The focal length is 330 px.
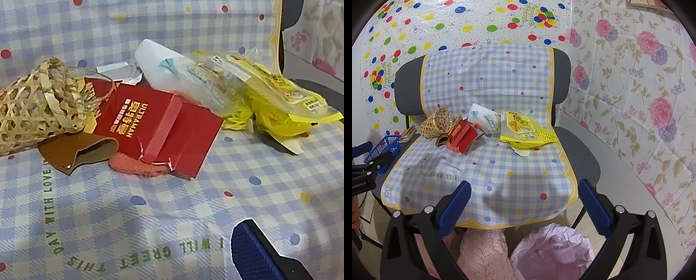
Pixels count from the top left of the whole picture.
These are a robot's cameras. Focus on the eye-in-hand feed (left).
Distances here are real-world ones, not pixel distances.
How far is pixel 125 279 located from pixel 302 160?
10.69 inches

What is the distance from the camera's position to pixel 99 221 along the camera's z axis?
0.297m

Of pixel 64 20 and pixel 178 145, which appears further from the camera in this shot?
pixel 64 20

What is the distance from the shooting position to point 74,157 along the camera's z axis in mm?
341

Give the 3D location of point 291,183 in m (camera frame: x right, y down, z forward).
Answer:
(0.141, 0.050, 0.364)

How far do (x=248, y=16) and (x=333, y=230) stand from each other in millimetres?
391

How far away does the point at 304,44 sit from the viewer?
81.5 centimetres

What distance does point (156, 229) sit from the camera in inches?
10.96

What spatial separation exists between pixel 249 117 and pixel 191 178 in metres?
0.148

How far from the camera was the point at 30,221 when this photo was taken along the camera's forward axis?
0.961 ft

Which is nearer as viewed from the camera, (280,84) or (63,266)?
(63,266)

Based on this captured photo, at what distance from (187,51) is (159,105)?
0.228 meters

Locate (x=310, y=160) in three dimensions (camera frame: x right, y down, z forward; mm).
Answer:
(184, 27, 405)

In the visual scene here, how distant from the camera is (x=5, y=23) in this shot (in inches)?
15.21

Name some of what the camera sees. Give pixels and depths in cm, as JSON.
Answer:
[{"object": "red box", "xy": [158, 125], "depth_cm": 34.0}]

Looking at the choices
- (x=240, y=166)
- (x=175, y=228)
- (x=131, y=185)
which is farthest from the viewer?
(x=240, y=166)

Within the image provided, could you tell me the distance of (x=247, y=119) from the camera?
0.444 m

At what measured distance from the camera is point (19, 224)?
0.290 metres
